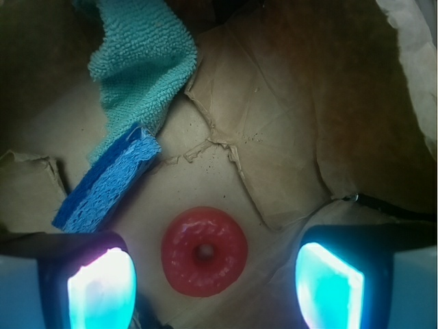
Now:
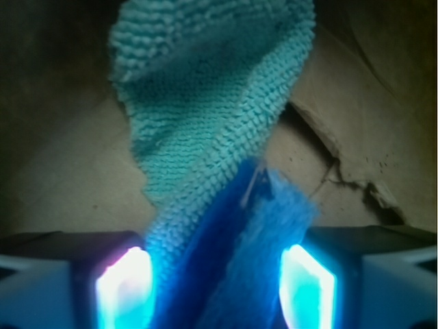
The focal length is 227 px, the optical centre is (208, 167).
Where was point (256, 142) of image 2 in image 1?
[150, 113]
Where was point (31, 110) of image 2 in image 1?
[56, 79]
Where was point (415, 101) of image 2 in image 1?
[287, 103]
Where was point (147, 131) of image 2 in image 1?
[107, 98]
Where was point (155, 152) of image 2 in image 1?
[114, 108]
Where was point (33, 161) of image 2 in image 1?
[55, 103]
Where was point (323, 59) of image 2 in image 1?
[228, 67]
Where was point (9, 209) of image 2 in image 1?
[41, 124]
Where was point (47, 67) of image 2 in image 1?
[65, 60]
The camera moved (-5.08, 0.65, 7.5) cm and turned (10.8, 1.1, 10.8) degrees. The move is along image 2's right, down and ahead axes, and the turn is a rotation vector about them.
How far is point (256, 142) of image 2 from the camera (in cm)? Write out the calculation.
Match in image 1: (150, 113)
Lens distortion: small
Without the rotation = (150, 113) rotated by (-10.8, -1.1, -10.8) degrees = (142, 168)
Shift in x = 142 - 256 = -114 px
Pixels from centre = 142 - 208 = -66 px
Depth = (focal length * move right - pixels from centre * move ahead) / shift = (227 * (-5.08) - (-66) * 7.5) / (-114) = (-1153.16 - (-495)) / (-114) = -658.16 / (-114) = 5.8 cm
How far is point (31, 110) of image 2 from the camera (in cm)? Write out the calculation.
Match in image 1: (56, 79)
Lens distortion: too large to triangulate
Estimated depth ~ 6.3 cm
